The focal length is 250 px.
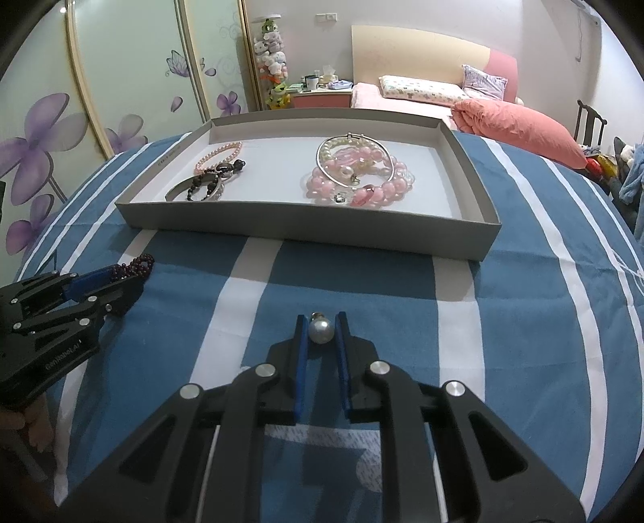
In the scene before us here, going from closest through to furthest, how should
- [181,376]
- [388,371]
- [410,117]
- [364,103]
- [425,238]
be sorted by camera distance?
[388,371] < [181,376] < [425,238] < [410,117] < [364,103]

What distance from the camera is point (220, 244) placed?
0.173 m

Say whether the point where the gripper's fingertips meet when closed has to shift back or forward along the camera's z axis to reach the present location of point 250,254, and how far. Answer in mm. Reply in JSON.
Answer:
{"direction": "forward", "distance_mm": 36}

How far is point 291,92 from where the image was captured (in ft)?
5.079

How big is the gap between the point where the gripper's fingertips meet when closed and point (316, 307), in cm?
1.4

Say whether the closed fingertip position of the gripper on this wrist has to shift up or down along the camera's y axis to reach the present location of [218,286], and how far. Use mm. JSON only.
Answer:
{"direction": "up", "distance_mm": 21}

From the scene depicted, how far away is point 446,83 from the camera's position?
1424mm

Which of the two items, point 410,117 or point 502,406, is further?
point 410,117

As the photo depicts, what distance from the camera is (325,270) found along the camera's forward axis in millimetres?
152

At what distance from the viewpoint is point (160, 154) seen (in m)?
0.331

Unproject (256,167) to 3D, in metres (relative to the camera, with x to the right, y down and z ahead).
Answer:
(-0.067, -0.099, 0.240)

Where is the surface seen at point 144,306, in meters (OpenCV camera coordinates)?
(-0.126, 0.032, 0.142)

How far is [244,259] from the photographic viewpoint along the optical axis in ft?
0.534

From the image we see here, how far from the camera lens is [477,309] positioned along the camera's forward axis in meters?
0.125

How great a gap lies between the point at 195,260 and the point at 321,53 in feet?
7.179

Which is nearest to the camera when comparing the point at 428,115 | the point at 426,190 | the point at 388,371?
the point at 388,371

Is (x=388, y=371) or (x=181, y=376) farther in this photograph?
(x=181, y=376)

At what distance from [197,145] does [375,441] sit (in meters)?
0.371

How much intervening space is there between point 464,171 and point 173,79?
4.913 ft

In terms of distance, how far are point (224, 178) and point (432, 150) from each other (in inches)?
9.25

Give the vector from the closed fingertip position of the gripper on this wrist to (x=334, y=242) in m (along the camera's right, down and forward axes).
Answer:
(0.008, -0.049, 0.030)

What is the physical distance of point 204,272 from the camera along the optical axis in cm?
15.8

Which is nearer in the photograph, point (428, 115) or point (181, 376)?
point (181, 376)

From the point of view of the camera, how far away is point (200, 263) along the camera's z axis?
0.164 metres

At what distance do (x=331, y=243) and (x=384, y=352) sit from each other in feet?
0.261

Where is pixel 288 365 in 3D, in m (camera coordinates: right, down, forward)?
(-0.012, 0.037, 0.083)

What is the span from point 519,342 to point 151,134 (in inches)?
55.71
